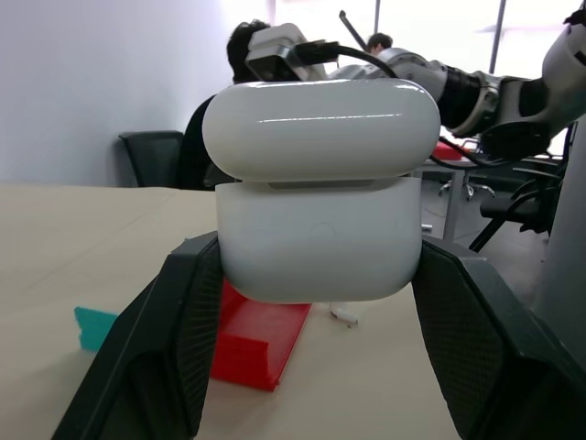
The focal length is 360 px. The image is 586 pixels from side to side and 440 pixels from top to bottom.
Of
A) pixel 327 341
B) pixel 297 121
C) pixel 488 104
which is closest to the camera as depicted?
pixel 297 121

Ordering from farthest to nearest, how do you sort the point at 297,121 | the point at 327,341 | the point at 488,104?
the point at 488,104, the point at 327,341, the point at 297,121

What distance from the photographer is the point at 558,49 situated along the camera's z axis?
32.1 cm

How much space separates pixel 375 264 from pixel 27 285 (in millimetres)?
390

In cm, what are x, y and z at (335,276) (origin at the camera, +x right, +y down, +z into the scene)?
(1.0, 1.2, 8.7)

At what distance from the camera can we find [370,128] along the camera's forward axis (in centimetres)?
7.6

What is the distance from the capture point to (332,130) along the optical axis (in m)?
0.076

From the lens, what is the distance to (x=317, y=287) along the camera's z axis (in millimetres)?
88

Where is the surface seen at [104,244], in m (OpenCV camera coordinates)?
(-0.243, 0.025, 0.462)

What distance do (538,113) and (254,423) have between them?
0.376m

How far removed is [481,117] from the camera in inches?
14.53

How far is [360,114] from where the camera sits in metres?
0.076

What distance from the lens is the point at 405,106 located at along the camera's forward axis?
77 mm

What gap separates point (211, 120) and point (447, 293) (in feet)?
0.208

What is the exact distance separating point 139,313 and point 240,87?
52mm

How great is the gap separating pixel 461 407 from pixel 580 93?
370 mm

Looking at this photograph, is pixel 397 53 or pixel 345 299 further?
pixel 397 53

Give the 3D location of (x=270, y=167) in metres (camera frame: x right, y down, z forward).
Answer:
(-0.005, -0.013, 0.079)

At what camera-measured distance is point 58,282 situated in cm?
35.7

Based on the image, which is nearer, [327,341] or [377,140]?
[377,140]

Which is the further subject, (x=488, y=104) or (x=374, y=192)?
(x=488, y=104)

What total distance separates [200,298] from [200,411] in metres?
0.023

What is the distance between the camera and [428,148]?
80 mm
